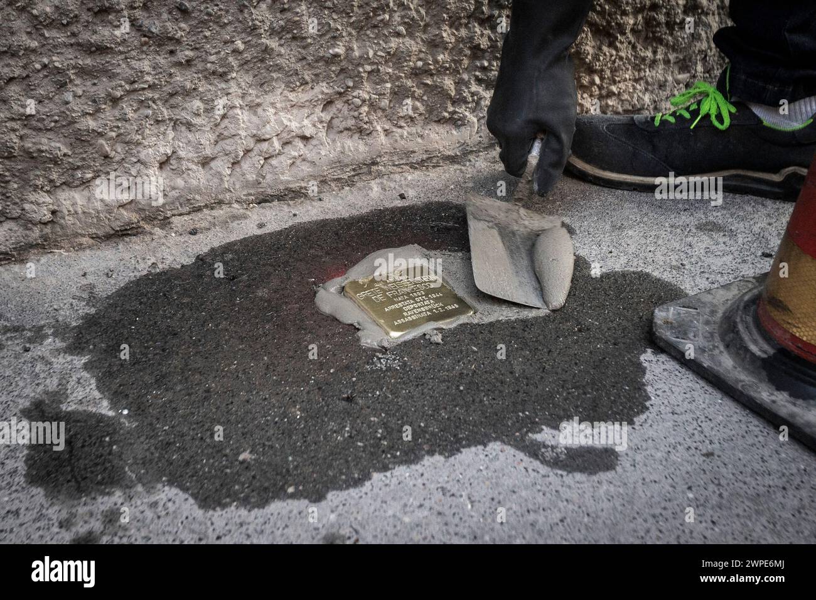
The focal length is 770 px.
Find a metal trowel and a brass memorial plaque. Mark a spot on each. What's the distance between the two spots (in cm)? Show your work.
Metal trowel: pixel (519, 248), depth ≈ 82.7 cm
Brass memorial plaque: pixel (407, 301), depth ≈ 77.8 cm
Gap in the image plane ≈ 13.4 cm
Depth gap = 82.7 - 77.8 = 4.9 cm
Distance = √(gap in the image plane² + depth gap²) = √(13.4² + 4.9²) = 14.3 cm
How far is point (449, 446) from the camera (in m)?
0.632
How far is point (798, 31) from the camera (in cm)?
84.4
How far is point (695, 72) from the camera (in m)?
1.168
